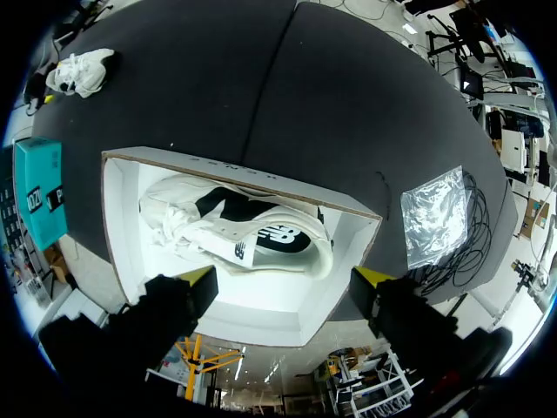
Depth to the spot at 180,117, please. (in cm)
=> approximately 23.7 centimeters
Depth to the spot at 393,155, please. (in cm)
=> approximately 28.2 centimeters
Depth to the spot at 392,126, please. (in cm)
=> approximately 26.4 centimeters
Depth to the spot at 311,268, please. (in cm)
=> approximately 22.3 centimeters
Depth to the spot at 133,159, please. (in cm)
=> approximately 15.7 centimeters
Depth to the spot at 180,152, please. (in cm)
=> approximately 25.4 centimeters
